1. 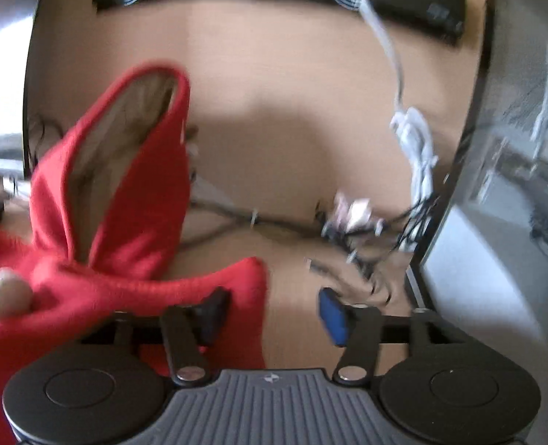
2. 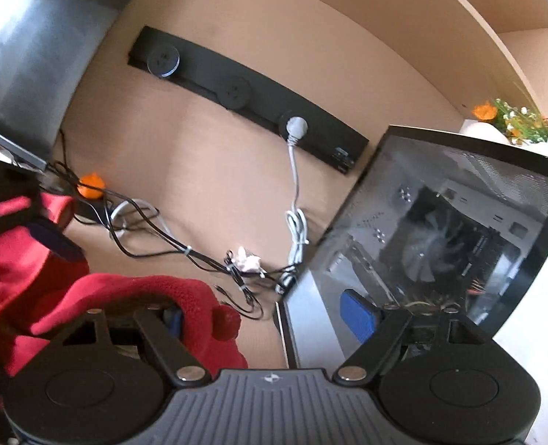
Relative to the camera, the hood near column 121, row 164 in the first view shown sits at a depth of 0.263 m.
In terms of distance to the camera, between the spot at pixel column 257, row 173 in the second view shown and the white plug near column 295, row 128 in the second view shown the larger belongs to the spot at pixel column 257, row 173 in the second view shown.
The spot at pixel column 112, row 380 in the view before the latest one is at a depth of 0.045 m.
